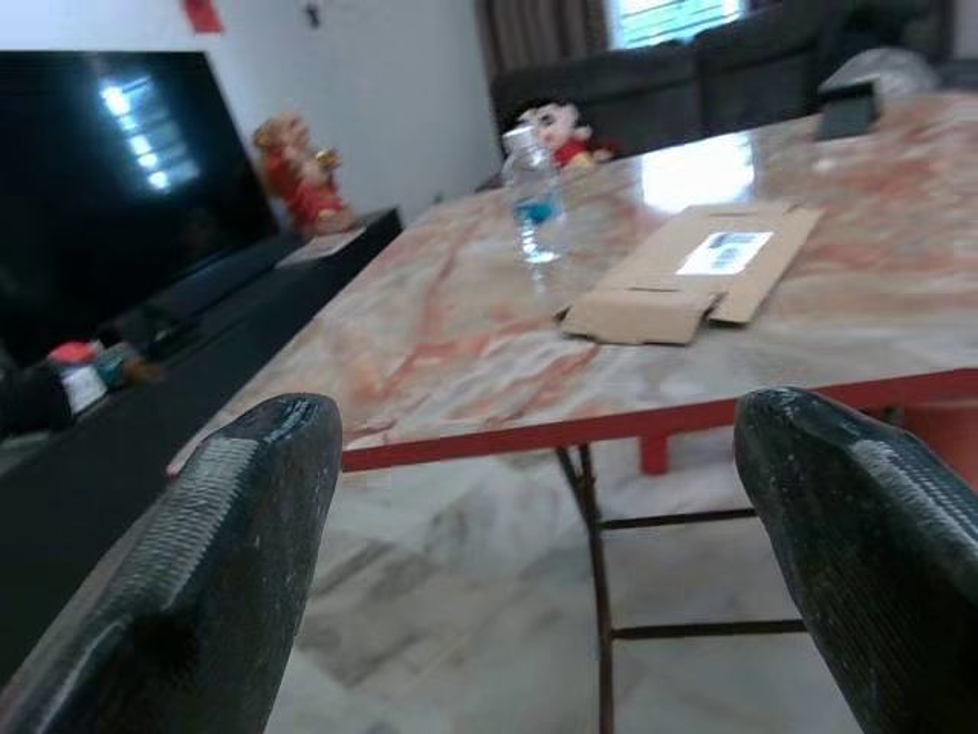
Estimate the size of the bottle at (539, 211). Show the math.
Actual size ≈ 13.9 cm
Edges: (518, 127), (552, 260)
Apparent size = √((552 − 518)² + (260 − 127)²) = 137 px
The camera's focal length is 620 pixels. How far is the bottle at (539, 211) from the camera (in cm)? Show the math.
Depth = focal length × actual size / apparent size = 620 × 13.9 / 137 = 62.9 cm
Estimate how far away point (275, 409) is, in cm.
8.7
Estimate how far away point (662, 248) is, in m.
0.563
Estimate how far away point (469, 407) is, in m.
0.413
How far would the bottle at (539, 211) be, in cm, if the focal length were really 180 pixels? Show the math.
Depth = focal length × actual size / apparent size = 180 × 13.9 / 137 = 18.3 cm
